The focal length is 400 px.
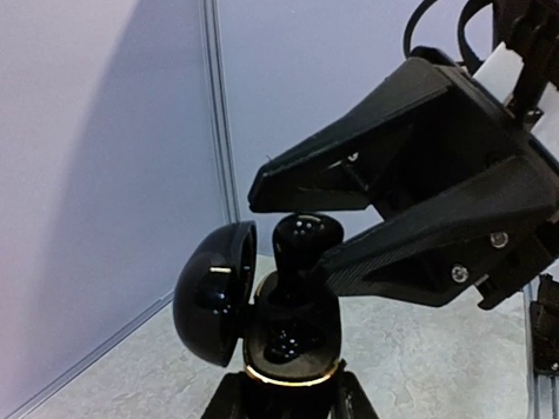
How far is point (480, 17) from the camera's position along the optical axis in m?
0.630

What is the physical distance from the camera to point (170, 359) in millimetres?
660

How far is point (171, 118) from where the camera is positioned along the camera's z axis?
83.8 centimetres

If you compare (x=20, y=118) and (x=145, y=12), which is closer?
(x=20, y=118)

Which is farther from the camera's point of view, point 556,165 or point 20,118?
point 20,118

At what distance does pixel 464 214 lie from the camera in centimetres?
10.2

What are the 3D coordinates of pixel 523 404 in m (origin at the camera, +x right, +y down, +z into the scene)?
(0.355, 0.293, 0.469)

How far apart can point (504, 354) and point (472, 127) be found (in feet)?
1.991

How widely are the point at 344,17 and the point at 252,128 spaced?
350mm

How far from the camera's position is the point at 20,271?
0.550m

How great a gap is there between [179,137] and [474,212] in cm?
83.1

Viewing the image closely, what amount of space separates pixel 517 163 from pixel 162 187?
0.799m

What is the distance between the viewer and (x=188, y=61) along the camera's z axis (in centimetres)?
86.3

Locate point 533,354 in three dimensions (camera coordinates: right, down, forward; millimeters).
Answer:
(418, 248, 545)

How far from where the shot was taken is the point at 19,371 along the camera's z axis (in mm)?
545

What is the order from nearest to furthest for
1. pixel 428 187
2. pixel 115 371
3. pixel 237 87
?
pixel 428 187, pixel 115 371, pixel 237 87

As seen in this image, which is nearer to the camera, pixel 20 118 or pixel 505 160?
pixel 505 160

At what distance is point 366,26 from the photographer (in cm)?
74.1

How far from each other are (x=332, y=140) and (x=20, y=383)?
2.308ft

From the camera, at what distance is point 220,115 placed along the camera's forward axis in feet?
3.196

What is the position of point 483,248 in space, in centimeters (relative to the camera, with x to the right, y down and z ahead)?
(7.0, 1.5, 12.7)

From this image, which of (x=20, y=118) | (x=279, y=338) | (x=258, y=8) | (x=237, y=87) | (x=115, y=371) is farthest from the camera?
(x=237, y=87)

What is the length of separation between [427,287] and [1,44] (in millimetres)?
638
